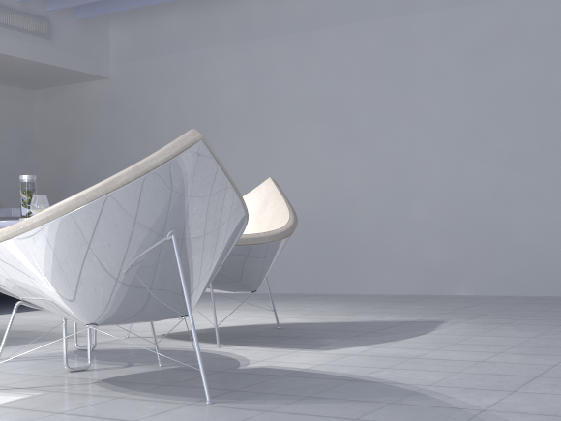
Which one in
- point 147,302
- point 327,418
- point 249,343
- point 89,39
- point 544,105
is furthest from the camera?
point 89,39

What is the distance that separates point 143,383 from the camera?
269 cm

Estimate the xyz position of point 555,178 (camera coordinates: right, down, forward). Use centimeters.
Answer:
(193, -22, 608)

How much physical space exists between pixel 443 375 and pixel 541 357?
1.80ft

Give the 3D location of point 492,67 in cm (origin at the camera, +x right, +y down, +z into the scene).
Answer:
(154, -103, 632)

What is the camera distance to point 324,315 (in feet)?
16.2

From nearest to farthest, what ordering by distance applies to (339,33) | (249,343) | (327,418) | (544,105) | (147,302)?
(327,418) < (147,302) < (249,343) < (544,105) < (339,33)

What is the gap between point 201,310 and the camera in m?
5.58

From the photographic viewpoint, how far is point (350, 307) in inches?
217

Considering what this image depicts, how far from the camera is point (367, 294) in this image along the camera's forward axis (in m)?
6.71

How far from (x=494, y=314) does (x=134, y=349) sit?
7.20 feet

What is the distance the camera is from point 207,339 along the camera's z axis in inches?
153

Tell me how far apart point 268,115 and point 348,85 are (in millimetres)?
760

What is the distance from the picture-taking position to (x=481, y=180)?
6.34 metres

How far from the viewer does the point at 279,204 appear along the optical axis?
4.11 meters

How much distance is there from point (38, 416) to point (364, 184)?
483 centimetres

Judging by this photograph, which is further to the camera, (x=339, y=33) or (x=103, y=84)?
(x=103, y=84)

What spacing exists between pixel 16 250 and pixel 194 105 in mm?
5387

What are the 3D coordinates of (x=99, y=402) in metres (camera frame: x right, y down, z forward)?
(-0.51, 0.54, 2.39)

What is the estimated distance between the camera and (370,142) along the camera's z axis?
6775 millimetres

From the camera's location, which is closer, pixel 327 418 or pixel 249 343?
pixel 327 418

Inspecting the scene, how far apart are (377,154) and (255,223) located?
275 centimetres

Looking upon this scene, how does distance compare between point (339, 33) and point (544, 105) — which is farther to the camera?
point (339, 33)
